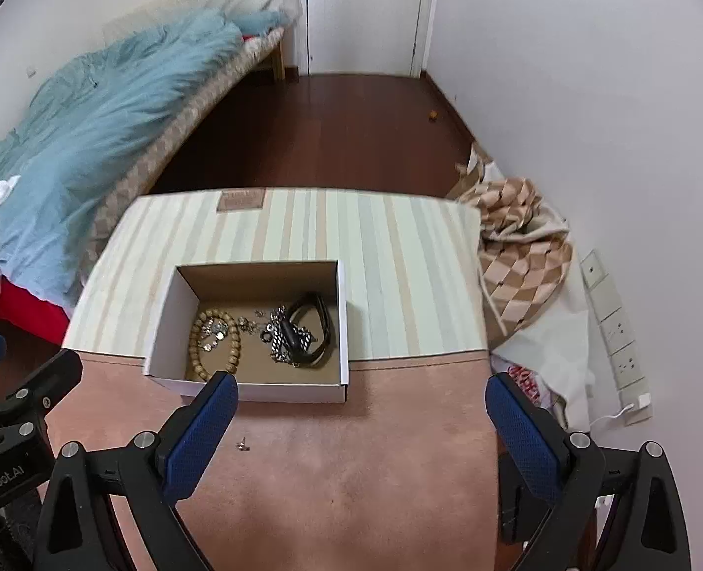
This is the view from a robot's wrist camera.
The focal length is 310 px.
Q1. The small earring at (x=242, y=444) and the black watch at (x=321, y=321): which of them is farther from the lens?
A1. The black watch

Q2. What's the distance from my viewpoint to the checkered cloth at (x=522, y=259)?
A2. 68 cm

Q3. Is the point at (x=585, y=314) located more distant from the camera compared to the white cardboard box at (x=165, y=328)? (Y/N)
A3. Y

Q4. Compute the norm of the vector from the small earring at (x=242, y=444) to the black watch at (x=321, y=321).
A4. 15 cm

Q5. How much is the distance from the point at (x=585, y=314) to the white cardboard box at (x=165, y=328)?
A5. 85 cm

